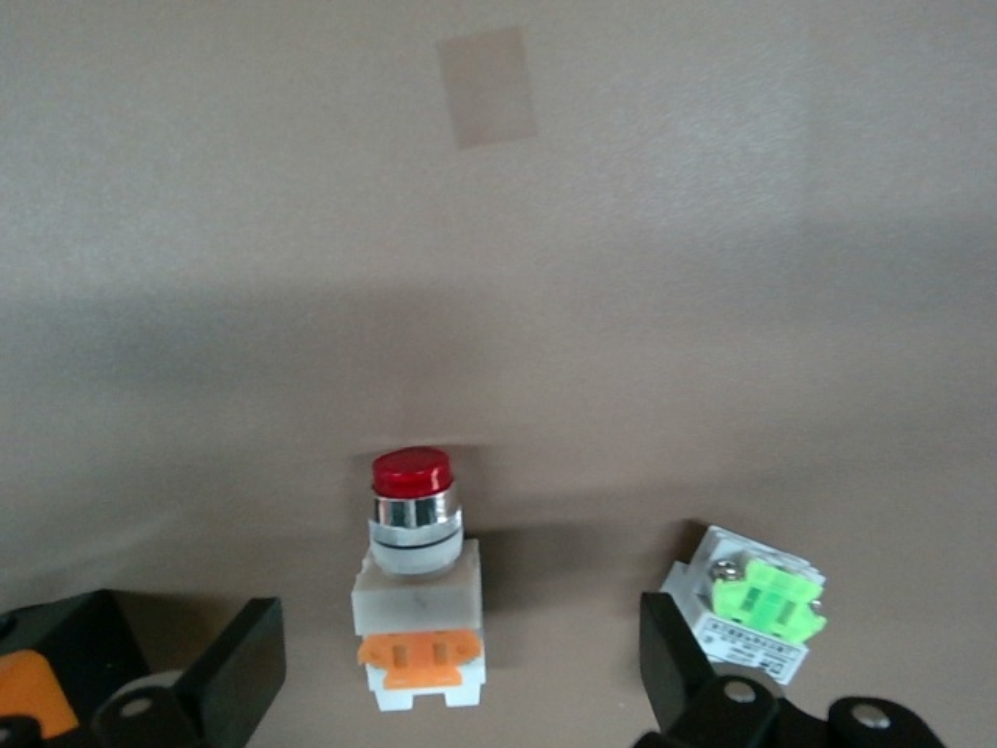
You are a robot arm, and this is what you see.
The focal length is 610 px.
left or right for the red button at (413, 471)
Left
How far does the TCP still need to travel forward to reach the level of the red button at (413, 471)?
0.011 metres
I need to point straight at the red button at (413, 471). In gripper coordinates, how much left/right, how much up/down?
Left by 0.015 metres; up by 0.036 metres
